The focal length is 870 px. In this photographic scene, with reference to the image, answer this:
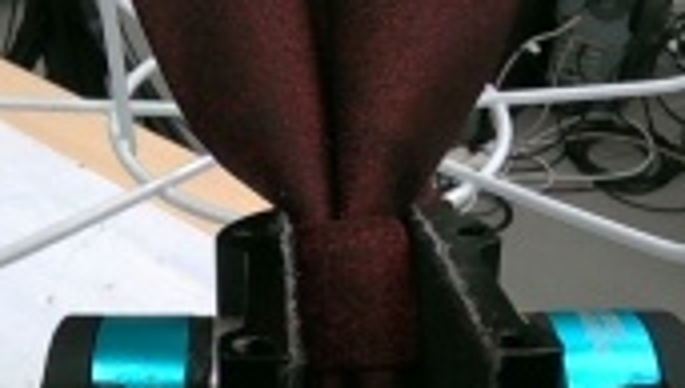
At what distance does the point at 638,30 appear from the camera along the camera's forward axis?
5.466 feet

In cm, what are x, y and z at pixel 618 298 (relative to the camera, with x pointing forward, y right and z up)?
(138.6, 42.4, -16.3)

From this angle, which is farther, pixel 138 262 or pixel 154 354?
pixel 138 262

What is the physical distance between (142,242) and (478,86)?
1.334 ft

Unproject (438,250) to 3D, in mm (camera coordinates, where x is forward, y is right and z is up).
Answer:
(97, 10, -6)

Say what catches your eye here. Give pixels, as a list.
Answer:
- dark red bow tie [354, 34]

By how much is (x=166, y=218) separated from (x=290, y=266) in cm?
42.5

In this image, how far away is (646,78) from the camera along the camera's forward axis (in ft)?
6.046

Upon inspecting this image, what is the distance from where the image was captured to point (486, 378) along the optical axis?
78mm

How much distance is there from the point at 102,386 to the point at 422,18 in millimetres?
53

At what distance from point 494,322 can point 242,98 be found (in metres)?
0.040

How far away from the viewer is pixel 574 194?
1590 millimetres

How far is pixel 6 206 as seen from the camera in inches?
20.34

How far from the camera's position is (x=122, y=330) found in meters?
0.088

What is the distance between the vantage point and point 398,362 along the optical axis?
0.101 meters

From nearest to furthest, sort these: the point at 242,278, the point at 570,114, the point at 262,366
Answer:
1. the point at 262,366
2. the point at 242,278
3. the point at 570,114

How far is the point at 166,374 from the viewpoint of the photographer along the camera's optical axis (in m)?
0.084

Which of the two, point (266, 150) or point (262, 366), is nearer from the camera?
point (262, 366)
